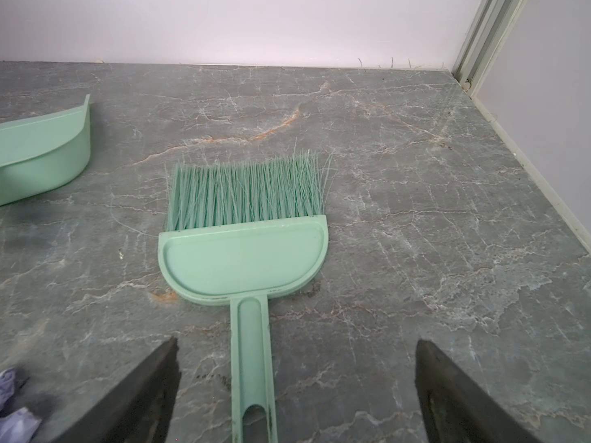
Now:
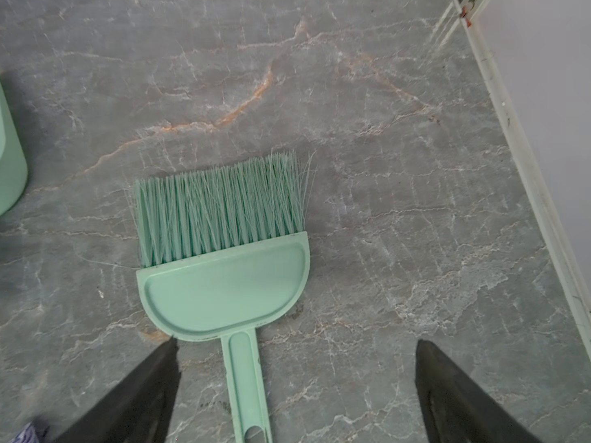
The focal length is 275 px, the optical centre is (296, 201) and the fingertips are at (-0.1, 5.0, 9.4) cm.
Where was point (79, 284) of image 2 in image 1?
[103, 245]
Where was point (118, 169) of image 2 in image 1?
[162, 164]
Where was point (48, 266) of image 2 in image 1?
[81, 229]
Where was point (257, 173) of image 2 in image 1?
[281, 168]
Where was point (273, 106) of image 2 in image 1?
[299, 131]
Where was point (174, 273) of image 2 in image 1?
[194, 238]
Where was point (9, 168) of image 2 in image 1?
[77, 148]
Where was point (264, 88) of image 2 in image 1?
[292, 119]
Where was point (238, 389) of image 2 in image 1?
[242, 363]
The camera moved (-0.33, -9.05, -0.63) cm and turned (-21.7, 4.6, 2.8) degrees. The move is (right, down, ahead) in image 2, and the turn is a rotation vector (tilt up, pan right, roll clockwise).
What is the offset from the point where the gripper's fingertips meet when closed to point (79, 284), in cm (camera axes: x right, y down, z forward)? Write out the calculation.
Match in image 1: (103, 245)
Lens distortion: small
Corrected for the turn = (103, 245) rotated by (21.7, -4.6, -2.8) degrees = (67, 150)
Shift in y = 150 - 284 = -134 px
Pixels from centre = 150 - 201 = -51 px
Depth = (focal length · move down - pixels from centre · move ahead) / shift = (275 · (-9.05) - (-51) · (-0.63)) / (-134) = (-2488.75 - 32.13) / (-134) = -2520.88 / (-134) = 18.8 cm
Right of the camera ≈ -14.9 cm
Down from the camera ≈ 5.3 cm
Offset = (right, down, depth) - fingertips = (-14.9, 5.3, 18.8) - (-0.1, 5.0, 9.4) = (-14.8, 0.3, 9.4) cm
Between the fingers? no
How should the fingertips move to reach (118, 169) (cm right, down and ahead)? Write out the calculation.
Match in image 1: (162, 164)
Lens distortion: small
Corrected for the turn = (162, 164) rotated by (21.7, -4.6, -2.8) degrees = (108, 50)
Shift in y = 50 - 169 = -119 px
Pixels from centre = 50 - 201 = -151 px
Depth = (focal length · move down - pixels from centre · move ahead) / shift = (275 · (-9.05) - (-151) · (-0.63)) / (-119) = (-2488.75 - 95.13) / (-119) = -2583.88 / (-119) = 21.7 cm
Right of the camera ≈ -14.1 cm
Down from the camera ≈ -2.3 cm
Offset = (right, down, depth) - fingertips = (-14.1, -2.3, 21.7) - (-0.1, 5.0, 9.4) = (-14.0, -7.3, 12.3) cm
Between the fingers? no
